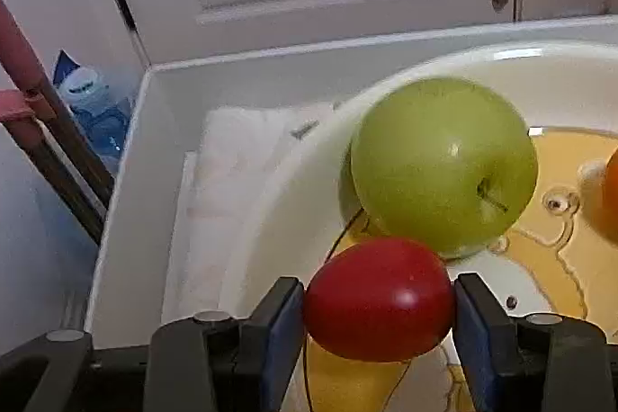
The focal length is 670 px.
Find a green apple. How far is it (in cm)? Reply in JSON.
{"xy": [442, 156], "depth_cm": 18.1}
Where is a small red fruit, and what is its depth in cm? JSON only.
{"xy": [377, 302], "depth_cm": 13.9}
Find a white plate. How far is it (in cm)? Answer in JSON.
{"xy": [592, 87], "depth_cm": 23.3}
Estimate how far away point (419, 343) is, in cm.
14.0
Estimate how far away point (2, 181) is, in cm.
84.2
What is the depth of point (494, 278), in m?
0.205
